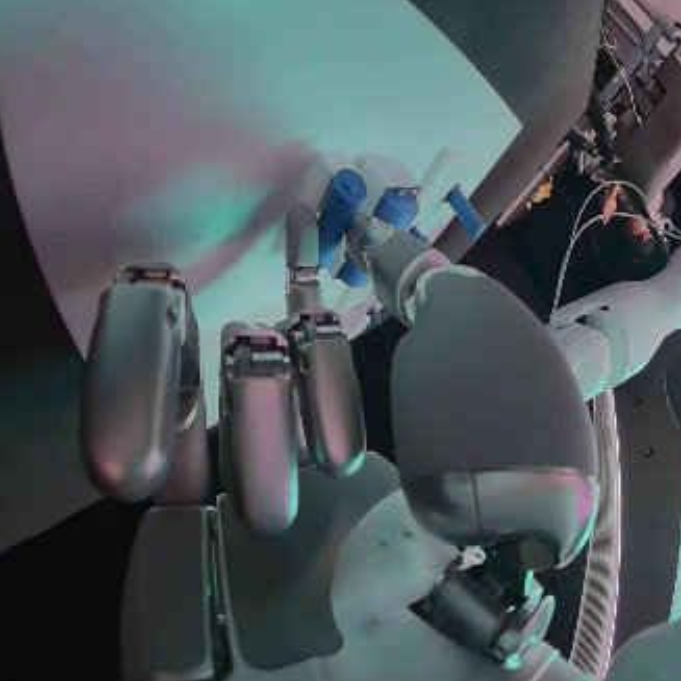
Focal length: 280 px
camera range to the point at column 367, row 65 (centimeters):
8.7
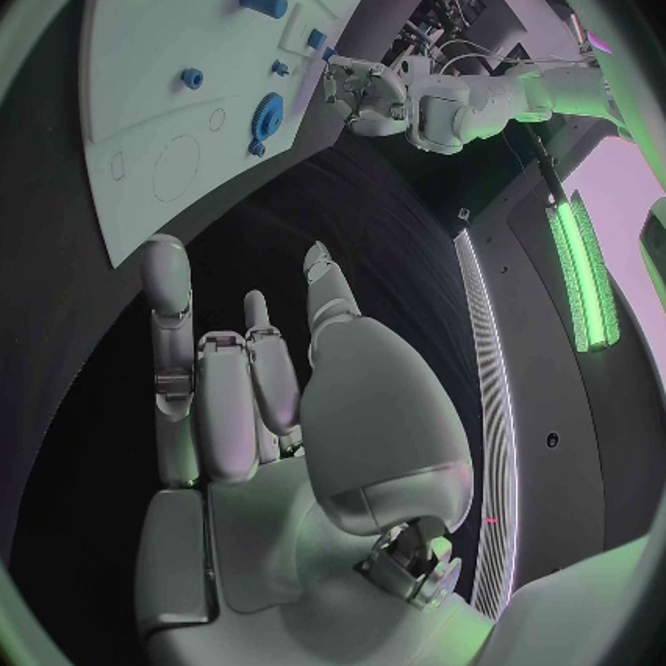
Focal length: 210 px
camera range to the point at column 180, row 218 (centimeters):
22.1
